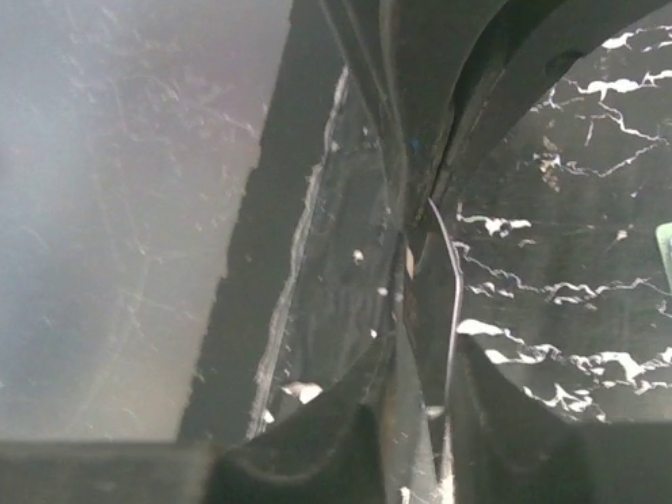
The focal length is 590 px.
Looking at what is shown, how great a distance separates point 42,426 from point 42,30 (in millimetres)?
362

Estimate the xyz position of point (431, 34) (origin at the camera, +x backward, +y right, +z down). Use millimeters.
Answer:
(-106, 17, -39)

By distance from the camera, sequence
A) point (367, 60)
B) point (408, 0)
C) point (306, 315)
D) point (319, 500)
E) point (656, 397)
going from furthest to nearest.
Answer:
1. point (306, 315)
2. point (656, 397)
3. point (367, 60)
4. point (408, 0)
5. point (319, 500)

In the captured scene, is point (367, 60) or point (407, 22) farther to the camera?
point (367, 60)

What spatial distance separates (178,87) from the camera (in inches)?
19.22

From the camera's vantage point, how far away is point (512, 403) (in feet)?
0.31

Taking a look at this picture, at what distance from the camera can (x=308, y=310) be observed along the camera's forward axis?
378mm

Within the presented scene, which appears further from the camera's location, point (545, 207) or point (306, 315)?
point (306, 315)

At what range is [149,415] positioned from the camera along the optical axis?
396mm

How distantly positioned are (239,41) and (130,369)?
10.16 inches

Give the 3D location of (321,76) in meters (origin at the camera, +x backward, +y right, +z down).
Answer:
(-0.433, -0.009, -0.126)

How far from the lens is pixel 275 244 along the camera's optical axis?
400 mm

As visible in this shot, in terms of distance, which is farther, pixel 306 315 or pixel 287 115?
pixel 287 115

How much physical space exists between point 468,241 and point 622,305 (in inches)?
3.79

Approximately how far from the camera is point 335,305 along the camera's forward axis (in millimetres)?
372

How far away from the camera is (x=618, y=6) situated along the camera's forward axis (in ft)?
0.32

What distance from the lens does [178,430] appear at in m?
0.38

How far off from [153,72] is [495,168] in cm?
30.0

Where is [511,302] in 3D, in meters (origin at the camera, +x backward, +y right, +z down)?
(-0.324, 0.100, 0.029)

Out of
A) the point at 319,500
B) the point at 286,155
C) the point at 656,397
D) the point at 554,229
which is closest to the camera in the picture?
the point at 319,500

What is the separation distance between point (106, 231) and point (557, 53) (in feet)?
1.35

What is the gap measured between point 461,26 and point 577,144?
0.27 m

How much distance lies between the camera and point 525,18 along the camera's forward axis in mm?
105
